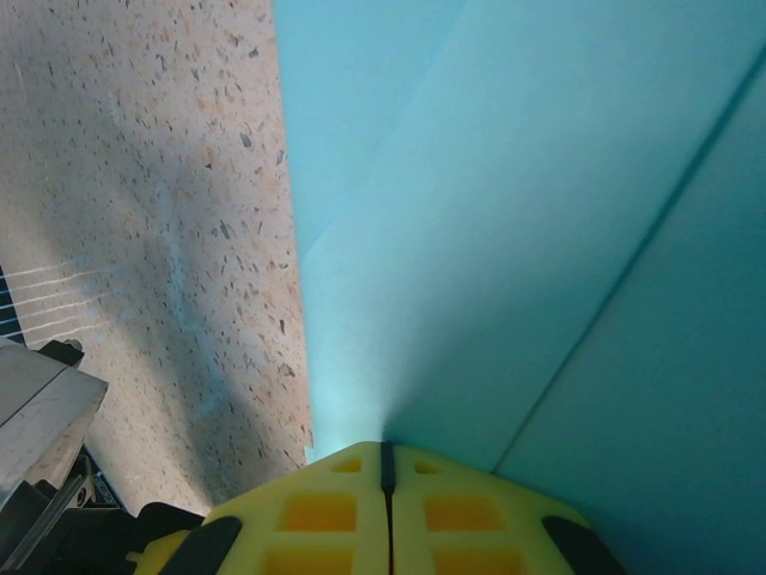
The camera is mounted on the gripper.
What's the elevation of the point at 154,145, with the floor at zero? 0.000 m
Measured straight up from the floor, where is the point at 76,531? 0.046 m
